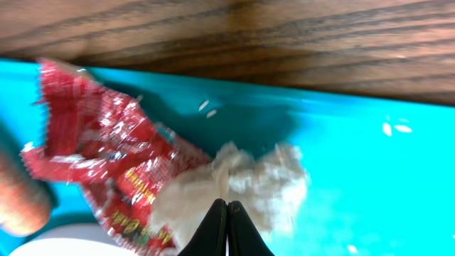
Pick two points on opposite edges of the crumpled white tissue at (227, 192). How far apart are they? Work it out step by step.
True size ≈ 7.8 cm
Opposite edges: (152, 204), (308, 181)
Apparent size = √((308 - 152)² + (204 - 181)²) = 158 px
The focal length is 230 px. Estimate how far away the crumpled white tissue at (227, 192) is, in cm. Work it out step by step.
Distance = focal length × true size / apparent size = 230 × 7.8 / 158 = 11.4 cm
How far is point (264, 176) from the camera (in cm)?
10.8
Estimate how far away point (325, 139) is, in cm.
12.4
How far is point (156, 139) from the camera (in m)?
0.119
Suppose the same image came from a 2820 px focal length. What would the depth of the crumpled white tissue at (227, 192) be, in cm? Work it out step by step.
Distance = focal length × true size / apparent size = 2820 × 7.8 / 158 = 139.2 cm
